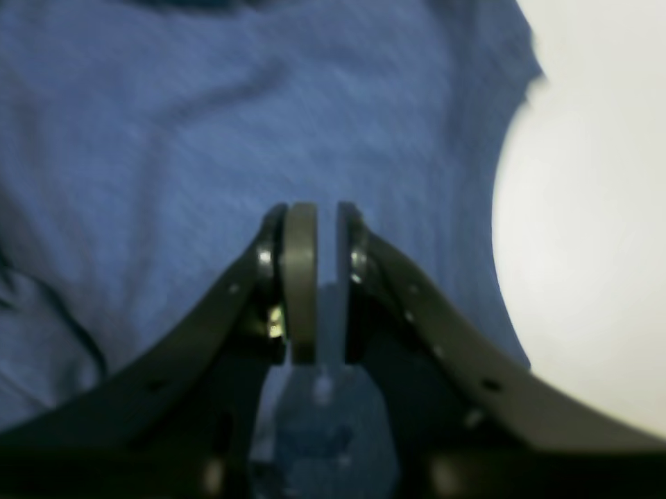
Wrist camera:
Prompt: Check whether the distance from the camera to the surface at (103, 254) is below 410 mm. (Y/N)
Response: Y

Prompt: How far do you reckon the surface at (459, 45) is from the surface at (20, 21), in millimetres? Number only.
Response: 272

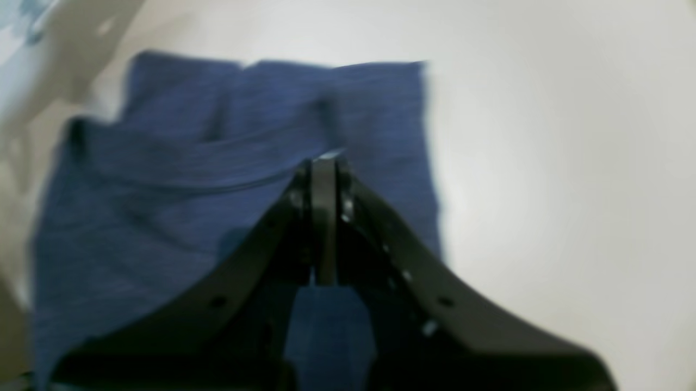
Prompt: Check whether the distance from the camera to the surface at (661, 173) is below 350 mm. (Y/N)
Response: Y

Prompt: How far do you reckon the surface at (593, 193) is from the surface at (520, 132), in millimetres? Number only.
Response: 56

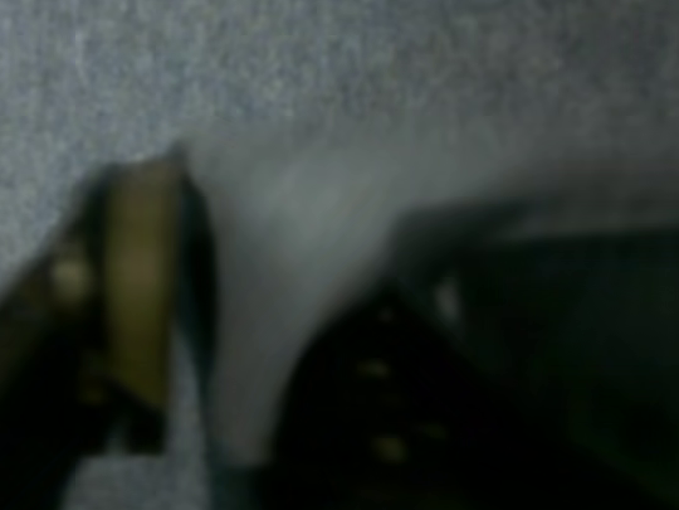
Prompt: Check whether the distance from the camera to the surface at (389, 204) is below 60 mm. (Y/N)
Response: N

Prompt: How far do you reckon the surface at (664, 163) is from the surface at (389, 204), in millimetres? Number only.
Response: 46

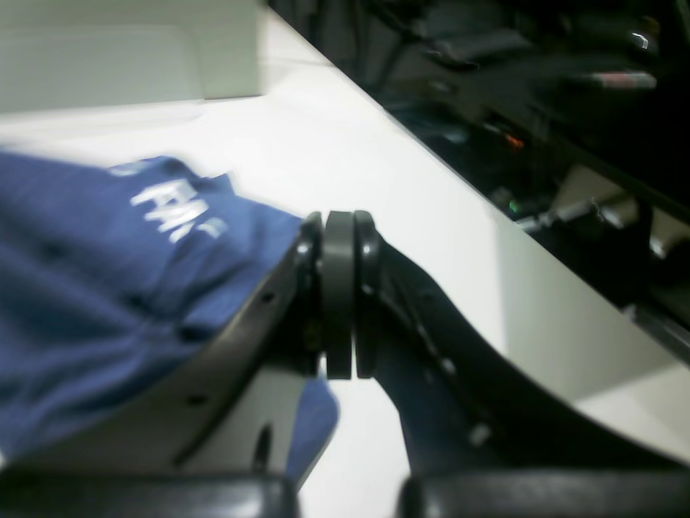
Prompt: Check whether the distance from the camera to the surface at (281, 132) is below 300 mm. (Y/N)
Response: N

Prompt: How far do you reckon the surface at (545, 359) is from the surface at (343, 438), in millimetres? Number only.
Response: 168

